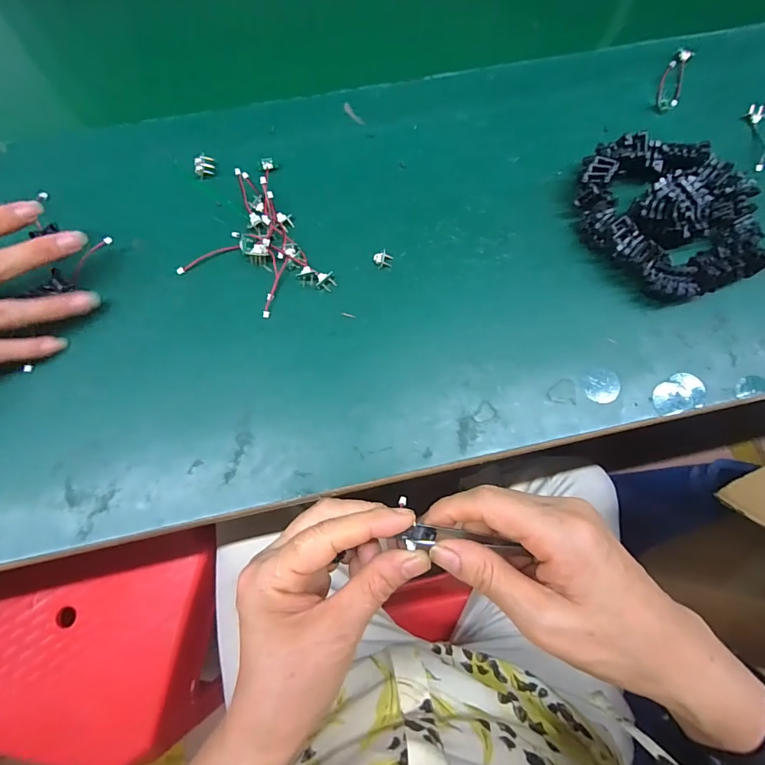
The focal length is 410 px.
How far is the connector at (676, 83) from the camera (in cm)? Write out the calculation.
Edges: (683, 48), (661, 113)
Physical span: about 6.3 cm
Span in pixels = sqrt((683 - 661)^2 + (113 - 48)^2) = 69 px
Depth = focal length * physical span / span in pixels = 410 * 6.3 / 69 = 37.4 cm
